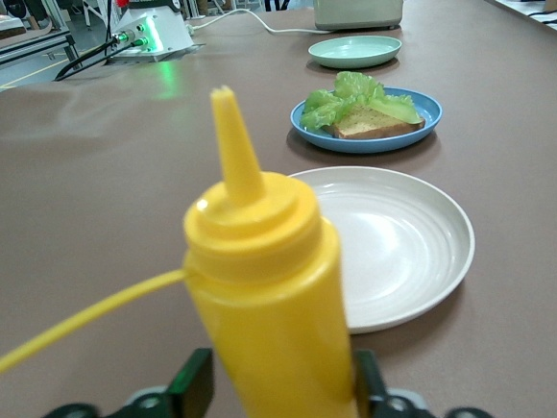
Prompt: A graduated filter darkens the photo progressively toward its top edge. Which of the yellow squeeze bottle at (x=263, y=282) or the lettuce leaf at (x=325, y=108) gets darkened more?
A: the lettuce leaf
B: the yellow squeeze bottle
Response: A: the lettuce leaf

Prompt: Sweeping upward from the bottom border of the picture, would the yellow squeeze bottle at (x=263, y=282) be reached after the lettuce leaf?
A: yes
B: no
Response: B: no

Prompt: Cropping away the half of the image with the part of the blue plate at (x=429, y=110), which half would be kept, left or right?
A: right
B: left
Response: B: left

